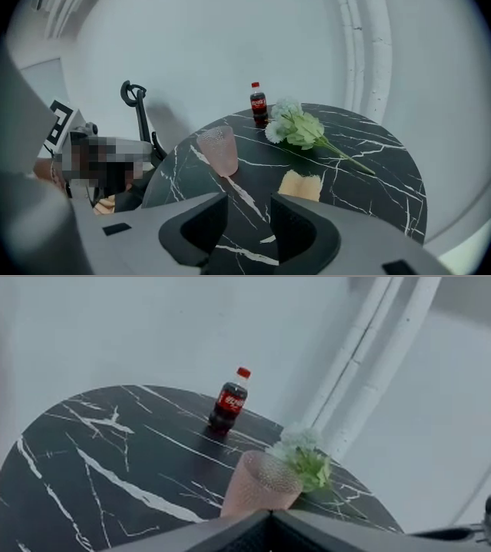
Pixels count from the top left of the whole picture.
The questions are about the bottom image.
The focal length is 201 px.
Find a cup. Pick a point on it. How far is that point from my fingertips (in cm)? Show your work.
Where the fingertips would meet: at (277, 504), depth ≈ 11.0 cm
Cup: at (258, 483), depth ≈ 19.3 cm
Ahead = object depth − fingertip depth = 19.3 − 11.0 = 8.3 cm
Right of the fingertips ≈ -1.2 cm
Down from the fingertips ≈ 1.8 cm
Distance = √(ahead² + right² + down²) = √(8.3² + (-1.2)² + 1.8²) = 8.6 cm
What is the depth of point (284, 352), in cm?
101.1
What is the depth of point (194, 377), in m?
0.804
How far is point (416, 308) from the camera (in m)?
0.621
